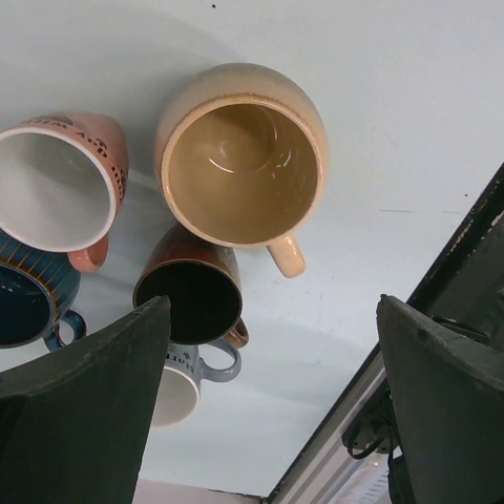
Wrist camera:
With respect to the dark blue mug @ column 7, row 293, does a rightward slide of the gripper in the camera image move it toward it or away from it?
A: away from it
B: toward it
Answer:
A
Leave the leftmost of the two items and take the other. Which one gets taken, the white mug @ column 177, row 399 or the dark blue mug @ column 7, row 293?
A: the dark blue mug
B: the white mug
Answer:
B
